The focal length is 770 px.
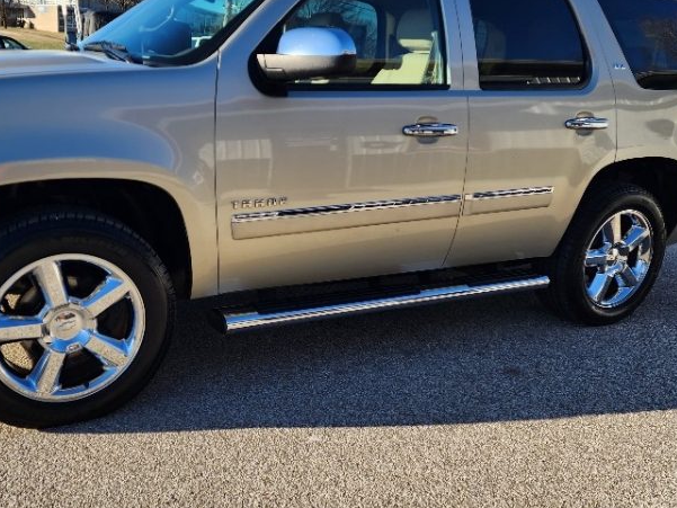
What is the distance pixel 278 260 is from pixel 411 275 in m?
1.21

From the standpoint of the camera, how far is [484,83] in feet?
12.3

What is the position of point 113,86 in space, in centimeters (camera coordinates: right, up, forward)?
(-84, 63, 281)

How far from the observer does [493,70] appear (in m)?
3.81

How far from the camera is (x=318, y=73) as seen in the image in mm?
3024

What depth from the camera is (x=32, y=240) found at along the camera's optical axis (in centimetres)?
270

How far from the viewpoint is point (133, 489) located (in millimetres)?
2553

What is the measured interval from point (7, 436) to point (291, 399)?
3.84ft

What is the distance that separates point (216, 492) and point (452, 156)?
1.91 m

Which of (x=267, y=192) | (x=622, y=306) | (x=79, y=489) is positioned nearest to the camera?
(x=79, y=489)

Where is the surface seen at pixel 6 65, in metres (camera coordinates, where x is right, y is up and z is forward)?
(-1.28, 0.73, 2.88)

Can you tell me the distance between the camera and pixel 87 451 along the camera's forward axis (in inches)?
109

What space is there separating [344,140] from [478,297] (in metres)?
1.21

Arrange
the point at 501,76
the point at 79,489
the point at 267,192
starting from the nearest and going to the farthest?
1. the point at 79,489
2. the point at 267,192
3. the point at 501,76

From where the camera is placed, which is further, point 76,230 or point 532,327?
point 532,327

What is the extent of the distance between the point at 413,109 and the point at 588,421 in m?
1.55

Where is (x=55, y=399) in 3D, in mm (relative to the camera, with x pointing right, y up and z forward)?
(-1091, -561, 2871)

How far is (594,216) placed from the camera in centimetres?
433

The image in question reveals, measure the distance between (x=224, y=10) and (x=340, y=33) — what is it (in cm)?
61

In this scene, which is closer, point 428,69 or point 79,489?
point 79,489

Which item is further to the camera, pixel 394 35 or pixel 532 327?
pixel 532 327

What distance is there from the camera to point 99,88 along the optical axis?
9.15ft

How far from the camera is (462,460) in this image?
2.94 meters
